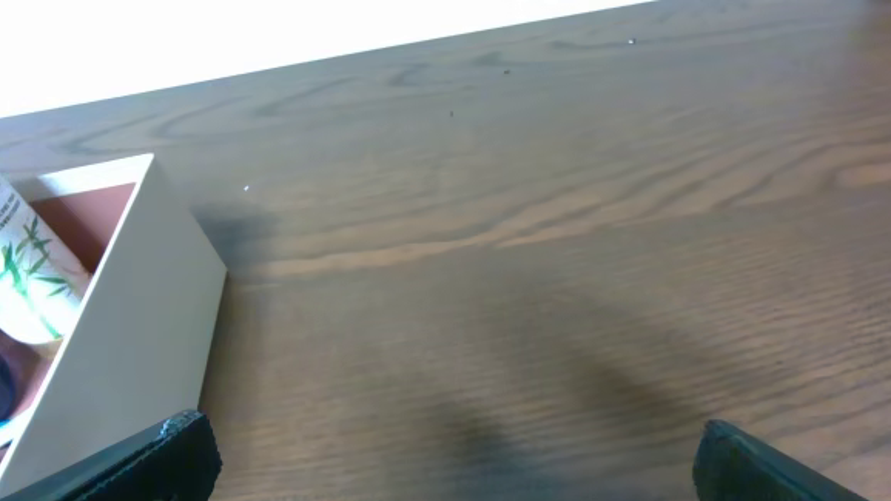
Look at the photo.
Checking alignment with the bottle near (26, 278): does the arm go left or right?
left
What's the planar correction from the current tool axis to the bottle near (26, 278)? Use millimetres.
213 millimeters left / 33 millimeters down
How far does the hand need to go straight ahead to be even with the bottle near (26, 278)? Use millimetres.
152 millimeters
